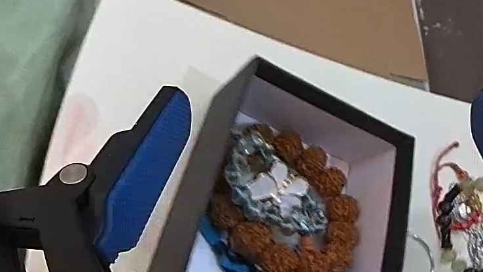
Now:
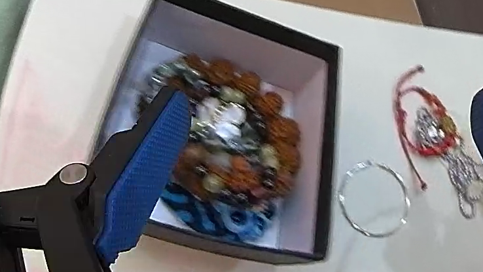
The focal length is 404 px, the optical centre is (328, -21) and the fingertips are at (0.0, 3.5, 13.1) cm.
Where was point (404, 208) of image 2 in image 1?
out of view
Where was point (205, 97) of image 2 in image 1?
[273, 168]
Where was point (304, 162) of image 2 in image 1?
[363, 240]
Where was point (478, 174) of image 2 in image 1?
out of view
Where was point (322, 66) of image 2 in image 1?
[391, 150]
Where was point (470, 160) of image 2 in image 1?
out of view
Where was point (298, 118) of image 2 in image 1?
[357, 195]
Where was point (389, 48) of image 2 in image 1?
[427, 118]
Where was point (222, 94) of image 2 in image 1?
[290, 167]
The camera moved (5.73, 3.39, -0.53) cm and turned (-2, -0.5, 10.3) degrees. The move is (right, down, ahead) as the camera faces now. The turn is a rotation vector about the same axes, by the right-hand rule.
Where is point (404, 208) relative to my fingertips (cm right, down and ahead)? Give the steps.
In image 1: out of view, so can't triangulate
Depth ≈ 23.0 cm
Right of the camera ≈ 5.0 cm
Down from the camera ≈ 14.9 cm
Offset = (right, down, depth) - fingertips = (5.0, 14.9, 23.0) - (0.0, 3.5, 13.1) = (5.0, 11.4, 9.9) cm
Between the fingers? no
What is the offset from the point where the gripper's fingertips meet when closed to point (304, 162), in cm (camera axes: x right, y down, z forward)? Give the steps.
In image 1: (363, 240)
Lens distortion: too large to triangulate
Depth ≈ 19.3 cm
Right of the camera ≈ -1.2 cm
Down from the camera ≈ 9.4 cm
Offset = (right, down, depth) - fingertips = (-1.2, 9.4, 19.3) - (0.0, 3.5, 13.1) = (-1.2, 5.9, 6.2) cm
Between the fingers? no
